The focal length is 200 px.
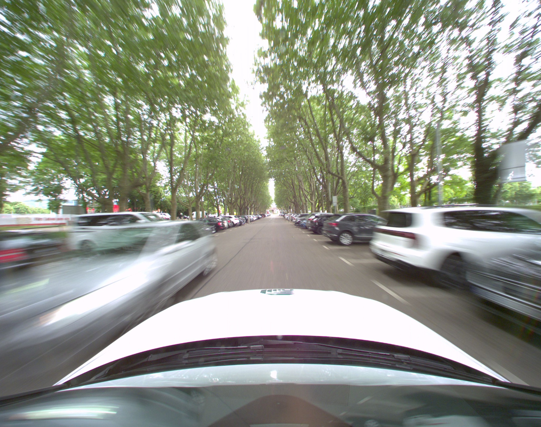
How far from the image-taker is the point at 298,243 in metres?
10.1

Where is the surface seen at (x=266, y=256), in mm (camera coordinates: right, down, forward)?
(-273, 1536, 7186)

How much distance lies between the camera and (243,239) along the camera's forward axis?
41.6 feet

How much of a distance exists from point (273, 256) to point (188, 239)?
343 cm

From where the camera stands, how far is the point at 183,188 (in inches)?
1662

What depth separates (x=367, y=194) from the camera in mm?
53028

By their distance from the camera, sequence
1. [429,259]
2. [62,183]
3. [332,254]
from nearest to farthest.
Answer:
[429,259], [332,254], [62,183]

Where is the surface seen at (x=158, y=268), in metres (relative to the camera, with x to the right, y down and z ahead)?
(-1.78, 0.85, 3.13)

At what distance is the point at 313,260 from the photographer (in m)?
6.40

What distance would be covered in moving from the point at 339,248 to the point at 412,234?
4482 millimetres

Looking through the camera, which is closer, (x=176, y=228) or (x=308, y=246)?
(x=176, y=228)

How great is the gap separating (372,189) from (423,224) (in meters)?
26.9

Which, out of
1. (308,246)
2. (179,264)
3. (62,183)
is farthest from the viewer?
(62,183)

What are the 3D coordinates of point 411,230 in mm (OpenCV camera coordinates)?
(2851, 370, 4208)

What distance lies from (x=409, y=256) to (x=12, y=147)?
14.3 m

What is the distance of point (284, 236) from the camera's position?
13.3 m

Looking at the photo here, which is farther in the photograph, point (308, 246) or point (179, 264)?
point (308, 246)

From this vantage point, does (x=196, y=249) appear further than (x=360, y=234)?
No

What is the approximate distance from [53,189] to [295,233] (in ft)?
160

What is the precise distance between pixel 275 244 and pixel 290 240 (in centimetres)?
165

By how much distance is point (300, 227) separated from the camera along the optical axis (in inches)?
872

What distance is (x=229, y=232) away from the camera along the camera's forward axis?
18.6 metres

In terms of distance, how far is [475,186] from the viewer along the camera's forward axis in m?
14.3
